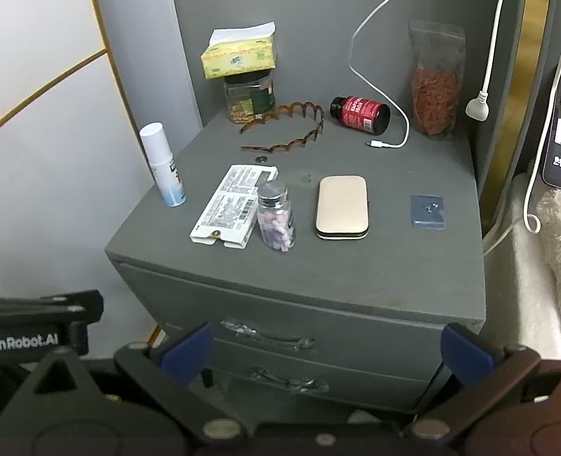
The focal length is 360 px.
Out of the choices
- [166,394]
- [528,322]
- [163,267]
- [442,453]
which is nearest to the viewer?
[442,453]

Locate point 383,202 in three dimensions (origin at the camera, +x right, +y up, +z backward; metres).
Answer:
(0.127, 0.032, -0.430)

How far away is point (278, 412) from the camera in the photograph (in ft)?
2.273

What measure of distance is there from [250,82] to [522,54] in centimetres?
43.3

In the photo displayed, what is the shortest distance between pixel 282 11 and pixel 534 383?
0.648 m

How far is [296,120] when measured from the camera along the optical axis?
2.009ft

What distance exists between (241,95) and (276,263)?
1.164 feet

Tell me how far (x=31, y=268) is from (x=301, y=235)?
43.0cm

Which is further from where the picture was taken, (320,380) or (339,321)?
(320,380)

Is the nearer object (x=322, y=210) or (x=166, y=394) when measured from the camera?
(x=166, y=394)

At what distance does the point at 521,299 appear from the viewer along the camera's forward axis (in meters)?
0.324

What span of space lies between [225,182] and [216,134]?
155 mm

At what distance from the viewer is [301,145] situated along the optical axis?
21.61 inches

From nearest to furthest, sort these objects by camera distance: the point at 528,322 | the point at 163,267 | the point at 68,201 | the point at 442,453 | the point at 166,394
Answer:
the point at 442,453 → the point at 166,394 → the point at 528,322 → the point at 163,267 → the point at 68,201

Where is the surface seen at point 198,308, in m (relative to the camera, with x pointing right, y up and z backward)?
(-0.109, -0.104, -0.454)

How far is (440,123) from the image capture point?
0.497m

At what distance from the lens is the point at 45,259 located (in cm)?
49.2

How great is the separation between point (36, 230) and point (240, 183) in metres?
0.338

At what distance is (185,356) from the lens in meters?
0.099

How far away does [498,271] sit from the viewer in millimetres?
407

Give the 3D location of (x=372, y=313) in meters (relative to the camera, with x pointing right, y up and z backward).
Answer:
(0.090, -0.085, -0.338)

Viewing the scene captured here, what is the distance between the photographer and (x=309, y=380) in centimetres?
53.2

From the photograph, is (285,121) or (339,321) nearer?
(339,321)
